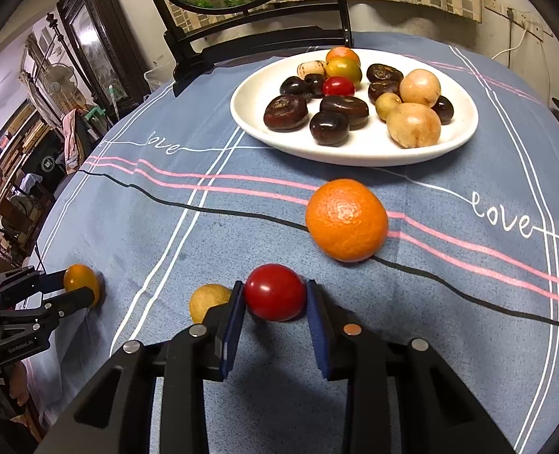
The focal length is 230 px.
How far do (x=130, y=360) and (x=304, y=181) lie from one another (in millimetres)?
155

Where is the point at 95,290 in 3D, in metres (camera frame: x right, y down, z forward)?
(-0.162, 0.055, 0.146)

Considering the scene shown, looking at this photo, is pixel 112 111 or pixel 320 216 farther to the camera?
pixel 112 111

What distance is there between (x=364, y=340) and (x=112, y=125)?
2080 mm

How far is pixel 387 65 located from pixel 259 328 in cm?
30.0

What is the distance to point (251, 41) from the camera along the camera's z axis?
1.055 ft

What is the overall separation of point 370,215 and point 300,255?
5.2 cm

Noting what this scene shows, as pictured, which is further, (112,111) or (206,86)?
(112,111)

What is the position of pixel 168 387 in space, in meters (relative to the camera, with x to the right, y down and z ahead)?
(-0.031, 0.044, 0.046)

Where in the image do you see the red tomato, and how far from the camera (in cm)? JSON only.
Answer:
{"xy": [275, 297], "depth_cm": 10.4}

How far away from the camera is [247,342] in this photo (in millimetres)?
116

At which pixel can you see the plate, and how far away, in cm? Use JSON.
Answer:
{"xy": [353, 154], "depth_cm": 12.6}

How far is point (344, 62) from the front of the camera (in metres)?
0.20

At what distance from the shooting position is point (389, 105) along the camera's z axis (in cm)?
15.8

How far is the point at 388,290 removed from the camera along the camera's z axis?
0.366ft

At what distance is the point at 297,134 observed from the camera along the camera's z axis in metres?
0.19

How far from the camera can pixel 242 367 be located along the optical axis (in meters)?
0.11

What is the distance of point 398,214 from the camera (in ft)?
0.44

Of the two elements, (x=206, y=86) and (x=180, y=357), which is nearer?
(x=180, y=357)
